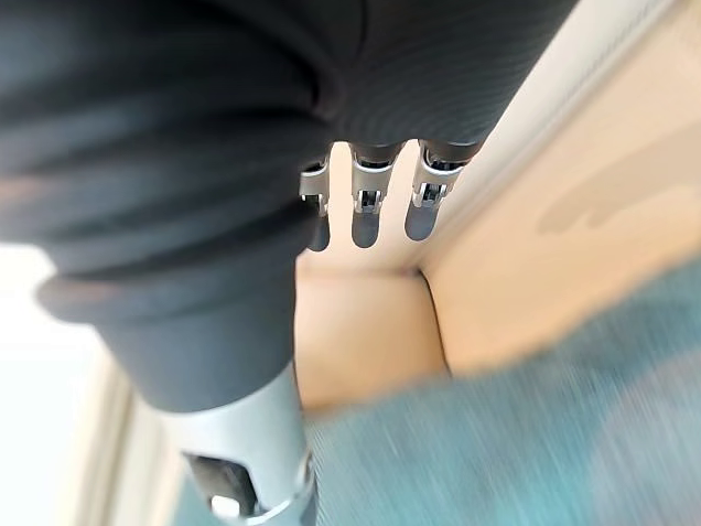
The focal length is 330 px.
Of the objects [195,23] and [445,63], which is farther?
[445,63]

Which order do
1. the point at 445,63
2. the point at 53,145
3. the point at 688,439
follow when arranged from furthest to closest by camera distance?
the point at 688,439 > the point at 445,63 > the point at 53,145

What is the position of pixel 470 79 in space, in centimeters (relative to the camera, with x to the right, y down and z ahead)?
(2.4, -3.7, 6.9)

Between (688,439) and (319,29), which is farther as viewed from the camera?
(688,439)

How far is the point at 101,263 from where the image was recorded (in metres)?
0.050

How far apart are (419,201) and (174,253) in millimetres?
121

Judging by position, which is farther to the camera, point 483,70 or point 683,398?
point 683,398

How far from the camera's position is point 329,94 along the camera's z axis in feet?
0.203

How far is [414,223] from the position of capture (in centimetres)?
16.9

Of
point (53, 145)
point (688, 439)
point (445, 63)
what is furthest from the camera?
point (688, 439)

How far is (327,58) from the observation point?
5.6 cm

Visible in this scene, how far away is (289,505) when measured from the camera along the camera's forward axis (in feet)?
0.270

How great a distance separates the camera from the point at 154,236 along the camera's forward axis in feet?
0.160

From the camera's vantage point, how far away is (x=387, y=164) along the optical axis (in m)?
0.140

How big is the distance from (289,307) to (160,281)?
2.5cm

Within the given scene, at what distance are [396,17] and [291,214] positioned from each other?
0.036m

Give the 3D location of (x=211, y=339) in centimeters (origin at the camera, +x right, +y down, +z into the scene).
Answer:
(-2.4, 1.3, 5.7)

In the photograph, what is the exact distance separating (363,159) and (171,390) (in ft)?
0.329

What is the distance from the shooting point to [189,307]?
52 millimetres

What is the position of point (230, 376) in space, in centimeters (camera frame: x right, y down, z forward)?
(-2.3, 2.2, 6.2)

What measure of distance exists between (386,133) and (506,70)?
2.7 cm

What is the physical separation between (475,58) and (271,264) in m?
0.053

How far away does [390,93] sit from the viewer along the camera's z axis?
0.230 ft
